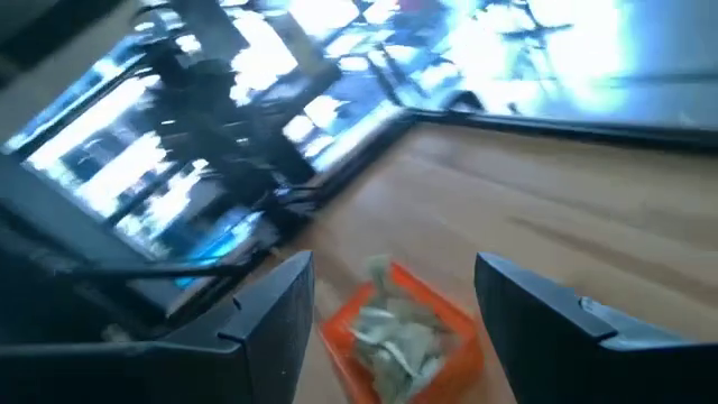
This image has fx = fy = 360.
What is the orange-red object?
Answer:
An open box or tray
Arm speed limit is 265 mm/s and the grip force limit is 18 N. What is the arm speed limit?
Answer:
265 mm/s
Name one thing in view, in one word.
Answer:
Gripper
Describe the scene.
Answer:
A gripper's two dark fingers reach over a light brown wooden surface toward an open orange-red container holding pale, crumpled items. The background is blurry and tilted, with bright light coming through what look like windows and dark shapes in front of them.
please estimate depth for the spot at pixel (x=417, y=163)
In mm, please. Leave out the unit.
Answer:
669
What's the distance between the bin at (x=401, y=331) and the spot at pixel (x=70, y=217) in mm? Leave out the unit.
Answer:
3048
